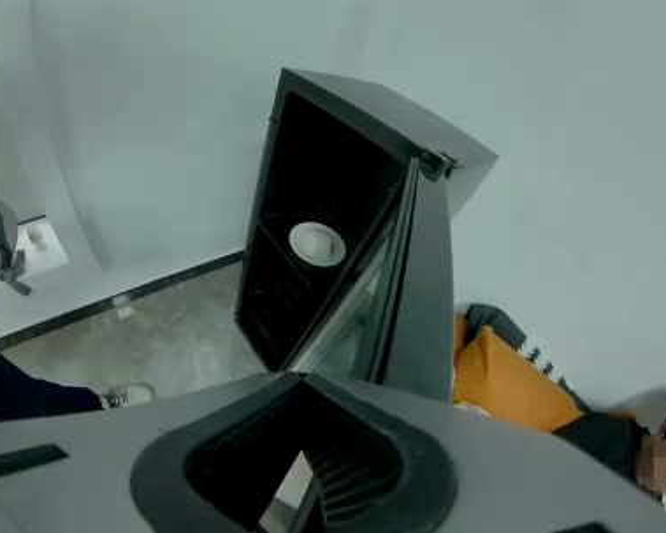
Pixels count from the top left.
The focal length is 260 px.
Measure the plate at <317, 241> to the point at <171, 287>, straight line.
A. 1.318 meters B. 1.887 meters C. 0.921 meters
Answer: C.
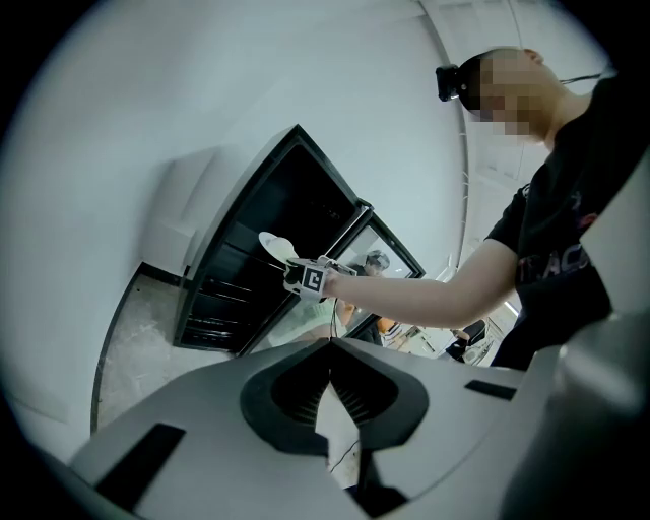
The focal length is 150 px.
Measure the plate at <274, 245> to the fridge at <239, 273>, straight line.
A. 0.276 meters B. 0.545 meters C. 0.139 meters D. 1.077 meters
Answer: B.
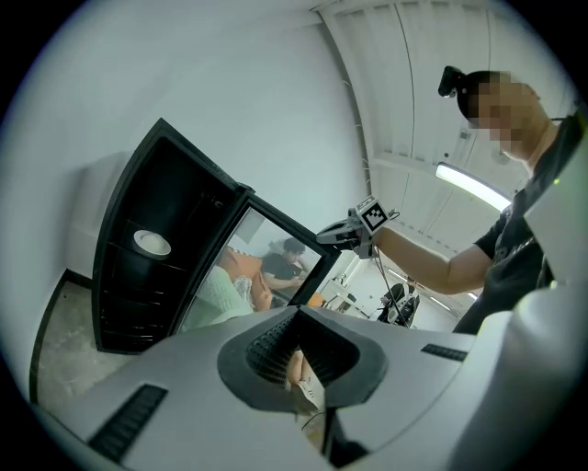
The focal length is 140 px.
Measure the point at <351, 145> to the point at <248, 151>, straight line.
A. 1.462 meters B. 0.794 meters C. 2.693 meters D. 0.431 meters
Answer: A.
